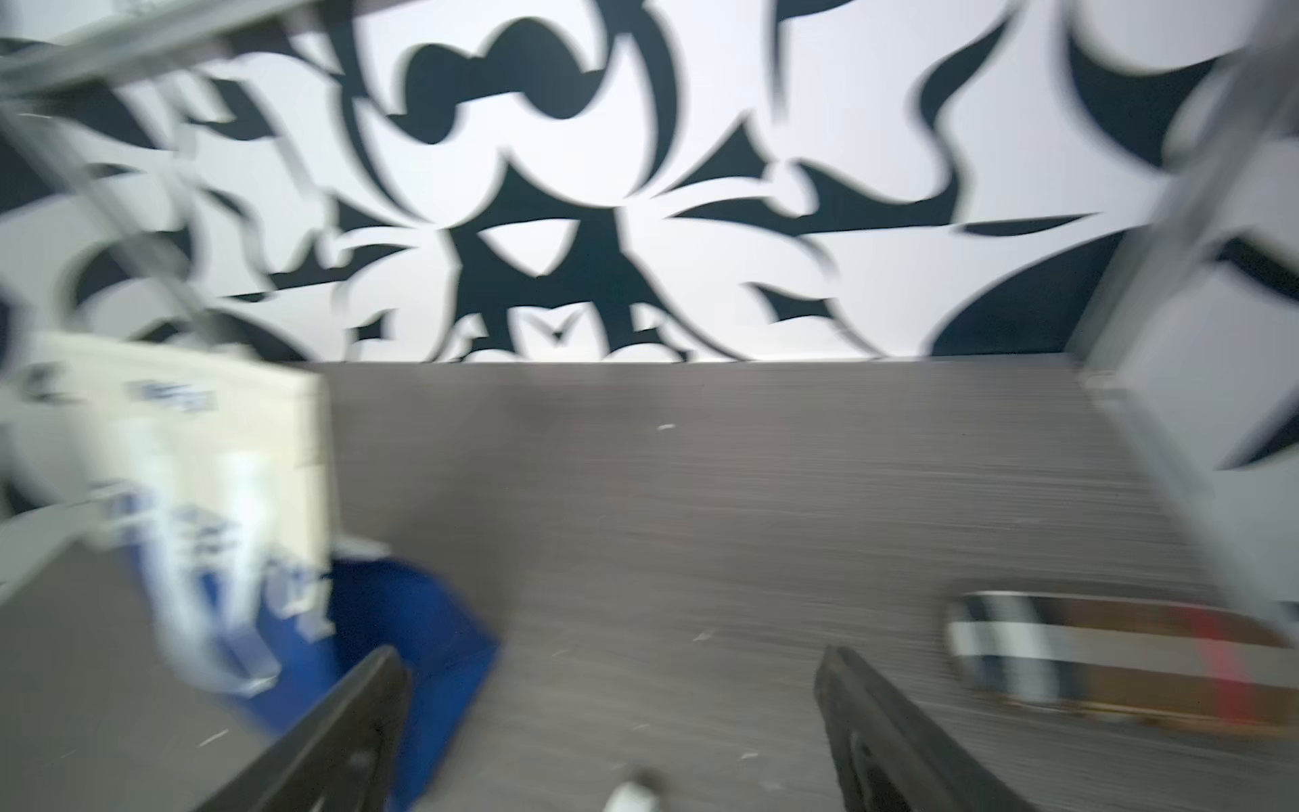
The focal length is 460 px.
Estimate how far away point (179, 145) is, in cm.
56.0
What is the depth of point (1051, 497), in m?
0.349
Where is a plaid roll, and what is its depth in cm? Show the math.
Location: (1170, 664)
Edge pixels: (1115, 717), (1130, 599)
Span in pixels = sqrt((1130 - 1115)^2 + (717 - 599)^2) = 119 px
Real span: about 6.6 cm
Depth = focal length * real span / span in pixels = 460 * 6.6 / 119 = 25.5 cm
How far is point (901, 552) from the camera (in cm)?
34.4
